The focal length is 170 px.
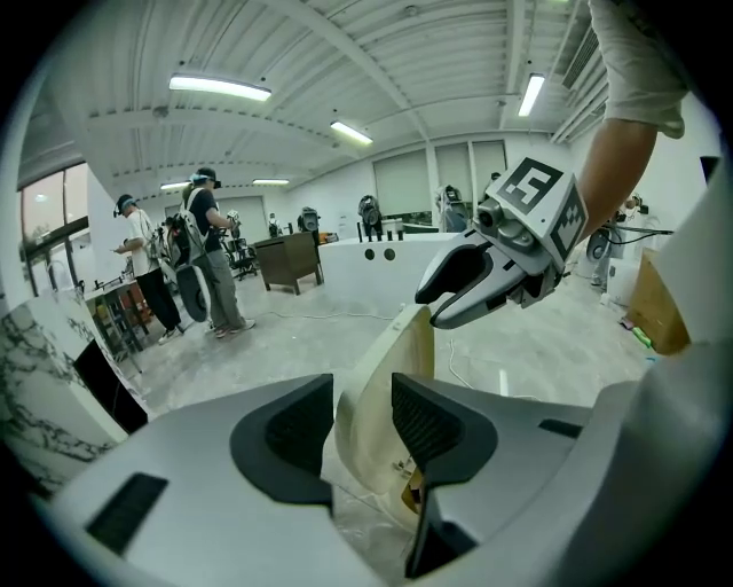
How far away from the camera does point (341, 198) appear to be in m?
5.16

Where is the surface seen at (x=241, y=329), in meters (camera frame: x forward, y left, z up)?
(1.478, 1.201, -0.370)

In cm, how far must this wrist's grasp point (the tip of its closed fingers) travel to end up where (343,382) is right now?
86.5

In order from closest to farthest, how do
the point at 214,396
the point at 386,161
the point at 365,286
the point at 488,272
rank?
the point at 488,272 < the point at 214,396 < the point at 365,286 < the point at 386,161

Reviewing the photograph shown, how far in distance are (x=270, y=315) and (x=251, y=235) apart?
198.79 inches

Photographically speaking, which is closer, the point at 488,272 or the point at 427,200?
the point at 488,272

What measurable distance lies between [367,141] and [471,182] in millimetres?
2722

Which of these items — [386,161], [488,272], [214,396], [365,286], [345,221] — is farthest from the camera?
[345,221]

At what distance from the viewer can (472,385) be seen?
708mm

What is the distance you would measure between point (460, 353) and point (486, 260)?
0.98m

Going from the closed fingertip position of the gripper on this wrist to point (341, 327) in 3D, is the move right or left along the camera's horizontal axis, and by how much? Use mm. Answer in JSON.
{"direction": "left", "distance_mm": 184}

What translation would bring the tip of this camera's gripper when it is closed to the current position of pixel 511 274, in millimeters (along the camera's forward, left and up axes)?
(22, -129, 69)

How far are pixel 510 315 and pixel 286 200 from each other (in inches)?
292.66

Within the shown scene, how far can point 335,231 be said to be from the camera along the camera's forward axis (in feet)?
18.83

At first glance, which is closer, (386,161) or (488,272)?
(488,272)

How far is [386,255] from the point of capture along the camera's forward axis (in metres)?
1.55

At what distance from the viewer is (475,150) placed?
3125mm

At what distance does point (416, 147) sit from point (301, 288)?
4631 mm

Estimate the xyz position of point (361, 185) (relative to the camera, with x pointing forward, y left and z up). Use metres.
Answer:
(4.728, 0.069, 3.209)

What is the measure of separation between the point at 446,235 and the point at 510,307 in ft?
2.90

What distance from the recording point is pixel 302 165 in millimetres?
4530

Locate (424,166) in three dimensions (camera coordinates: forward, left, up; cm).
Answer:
(390.7, -161.9, 334.4)

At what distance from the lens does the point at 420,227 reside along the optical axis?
150.69 inches

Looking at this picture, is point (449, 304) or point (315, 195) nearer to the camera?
point (449, 304)

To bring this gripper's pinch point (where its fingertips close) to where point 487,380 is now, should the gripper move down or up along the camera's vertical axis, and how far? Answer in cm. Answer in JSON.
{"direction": "down", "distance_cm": 39.3}

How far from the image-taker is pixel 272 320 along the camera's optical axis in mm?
1608

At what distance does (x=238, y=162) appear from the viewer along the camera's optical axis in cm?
316.4
